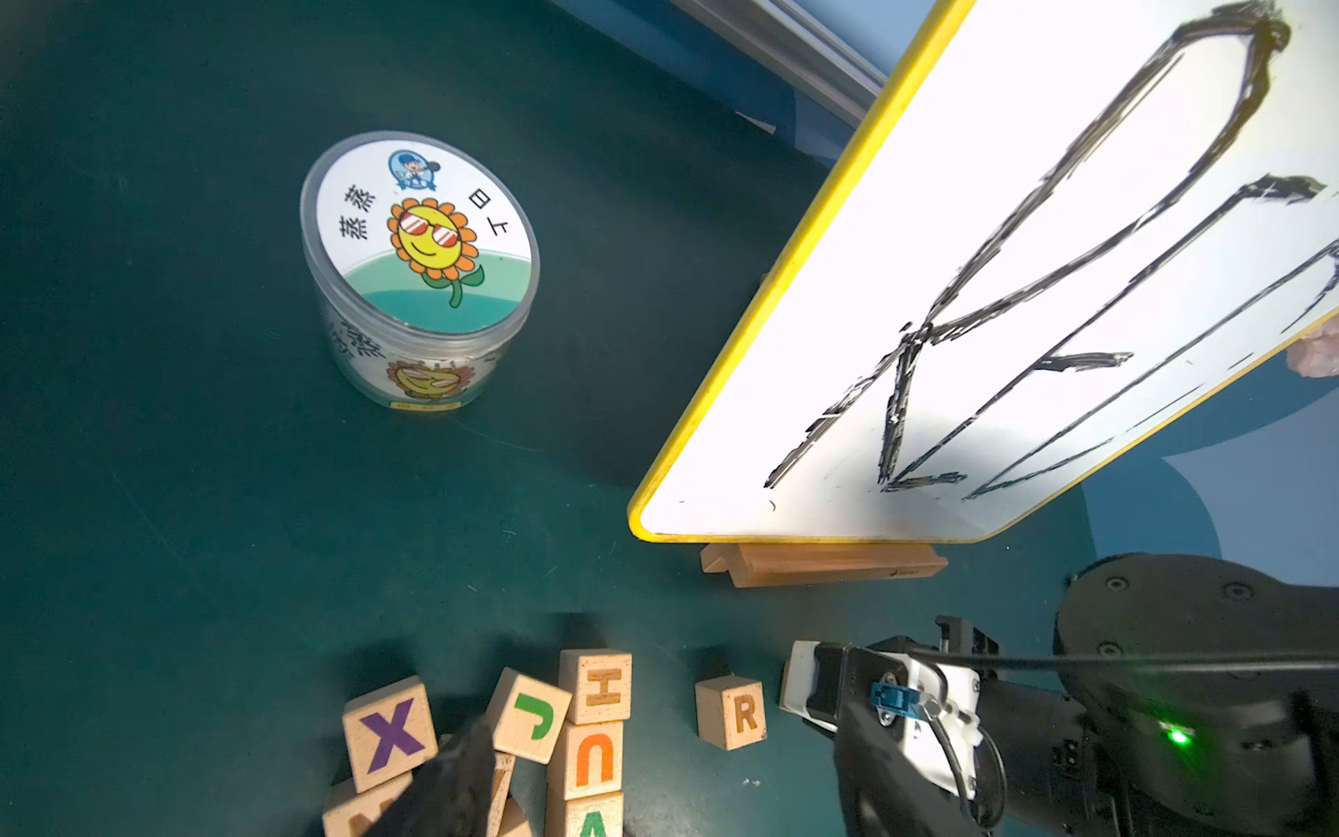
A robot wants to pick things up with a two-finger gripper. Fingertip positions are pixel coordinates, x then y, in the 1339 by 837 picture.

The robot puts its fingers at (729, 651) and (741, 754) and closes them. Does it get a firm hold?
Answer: Yes

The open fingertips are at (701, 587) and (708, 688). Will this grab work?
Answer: No

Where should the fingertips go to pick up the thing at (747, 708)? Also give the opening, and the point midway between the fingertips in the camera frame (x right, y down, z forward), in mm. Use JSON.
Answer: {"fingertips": [[718, 652], [719, 762]], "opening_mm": 57, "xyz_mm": [36, 143, 286]}

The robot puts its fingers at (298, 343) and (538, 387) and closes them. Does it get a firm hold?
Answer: No

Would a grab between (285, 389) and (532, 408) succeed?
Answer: No

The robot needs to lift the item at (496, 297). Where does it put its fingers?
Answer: [[294, 259], [529, 326]]

